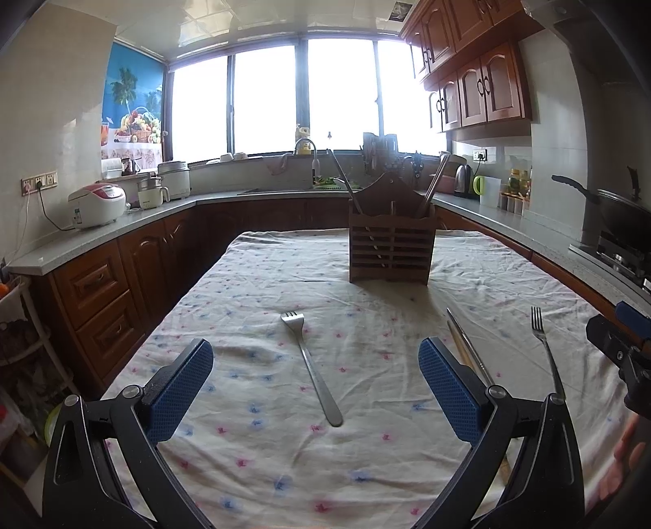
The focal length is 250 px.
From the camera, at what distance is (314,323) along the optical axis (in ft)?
1.030

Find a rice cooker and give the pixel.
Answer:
(98, 204)

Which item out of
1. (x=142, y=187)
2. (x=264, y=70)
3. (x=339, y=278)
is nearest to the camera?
(x=339, y=278)

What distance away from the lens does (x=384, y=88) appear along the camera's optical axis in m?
1.746

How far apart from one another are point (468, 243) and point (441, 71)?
4.646 feet

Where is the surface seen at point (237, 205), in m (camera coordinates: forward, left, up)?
(1.442, 0.460, 0.372)

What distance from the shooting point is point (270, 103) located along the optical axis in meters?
1.860

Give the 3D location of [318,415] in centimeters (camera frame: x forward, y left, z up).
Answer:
(18.6, -0.4, -12.4)

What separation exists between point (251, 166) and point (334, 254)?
1.632 meters

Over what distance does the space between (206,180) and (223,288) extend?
188.1 cm

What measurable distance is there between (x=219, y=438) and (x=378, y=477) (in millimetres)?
126

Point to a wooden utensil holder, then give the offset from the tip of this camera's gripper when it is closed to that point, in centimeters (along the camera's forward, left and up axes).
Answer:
(391, 244), offset (26.4, -12.7, 7.1)

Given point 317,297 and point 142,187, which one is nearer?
point 317,297

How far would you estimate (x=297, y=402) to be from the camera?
199 millimetres

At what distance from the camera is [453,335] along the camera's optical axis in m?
0.272

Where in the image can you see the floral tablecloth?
[252,456]

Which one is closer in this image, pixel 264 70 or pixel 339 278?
pixel 339 278

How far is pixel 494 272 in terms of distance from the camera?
0.439 meters

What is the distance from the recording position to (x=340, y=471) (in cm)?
13.5

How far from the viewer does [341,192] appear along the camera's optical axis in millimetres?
1389
